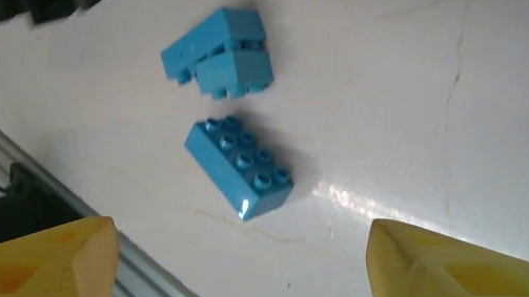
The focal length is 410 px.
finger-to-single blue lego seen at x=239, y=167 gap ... 13.7 cm
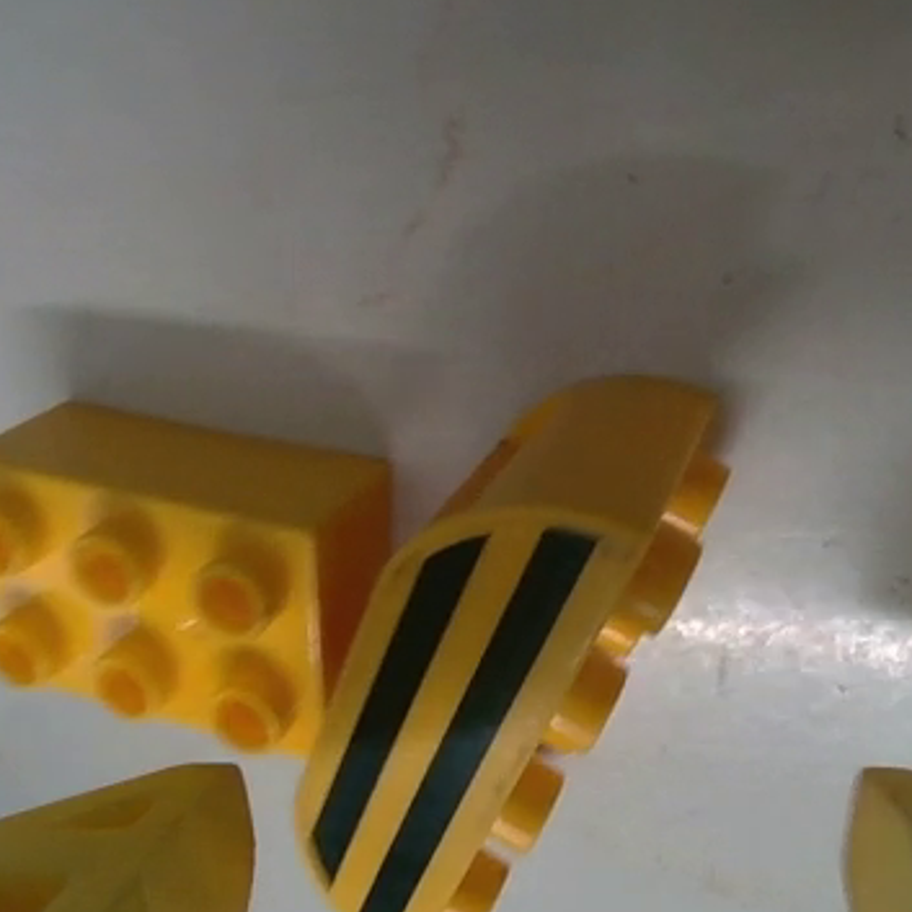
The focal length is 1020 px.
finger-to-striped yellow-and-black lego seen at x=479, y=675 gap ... 1.6 cm
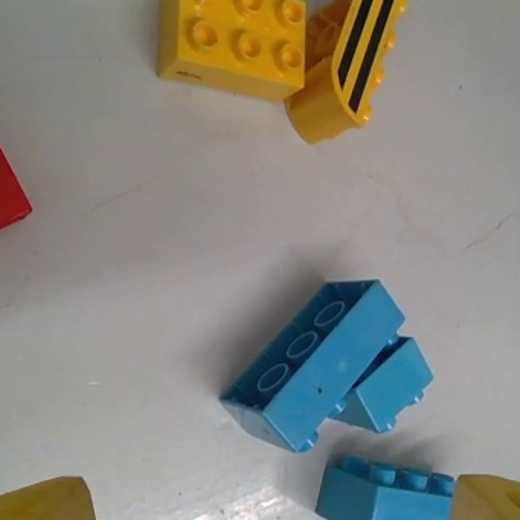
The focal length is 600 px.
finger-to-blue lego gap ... 13.1 cm
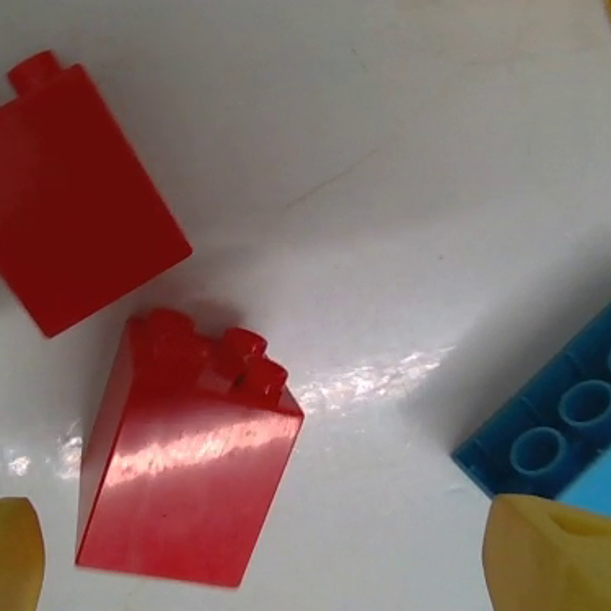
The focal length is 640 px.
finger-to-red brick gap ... 2.4 cm
